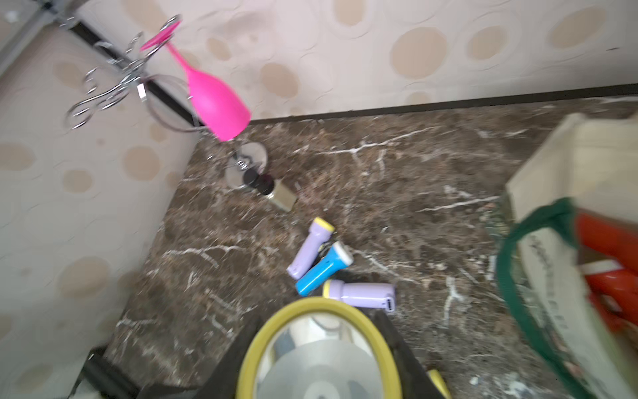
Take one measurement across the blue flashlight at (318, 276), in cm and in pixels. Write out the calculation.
Real size ≈ 12.0 cm
Opposite edges: (301, 295), (346, 249)
Size in the image = √((346 − 301)² + (295 − 249)²) = 64 px
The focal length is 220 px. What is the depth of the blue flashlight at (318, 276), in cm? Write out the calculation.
Depth = focal length × real size / size in the image = 220 × 12.0 / 64 = 41.2 cm
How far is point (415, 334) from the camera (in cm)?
35.9
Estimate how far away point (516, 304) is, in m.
0.251
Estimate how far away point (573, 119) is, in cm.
18.2
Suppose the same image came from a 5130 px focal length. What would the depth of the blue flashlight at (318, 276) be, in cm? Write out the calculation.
Depth = focal length × real size / size in the image = 5130 × 12.0 / 64 = 961.9 cm
